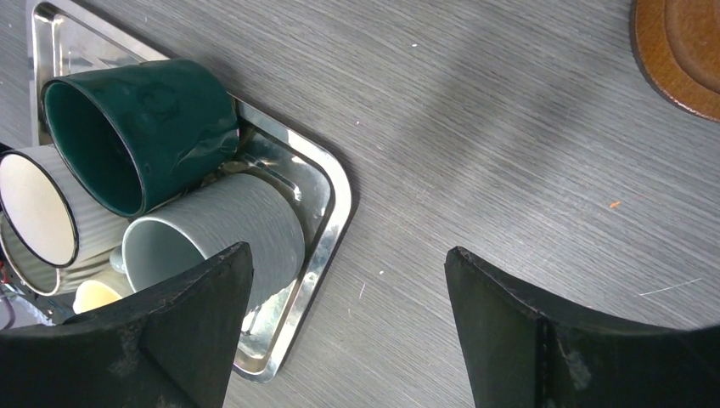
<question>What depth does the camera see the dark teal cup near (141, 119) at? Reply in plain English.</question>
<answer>The camera is 0.204 m from the dark teal cup near (141, 119).</answer>
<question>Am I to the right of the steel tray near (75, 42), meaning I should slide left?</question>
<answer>Yes</answer>
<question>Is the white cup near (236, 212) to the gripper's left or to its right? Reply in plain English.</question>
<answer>Confirmed: left.</answer>
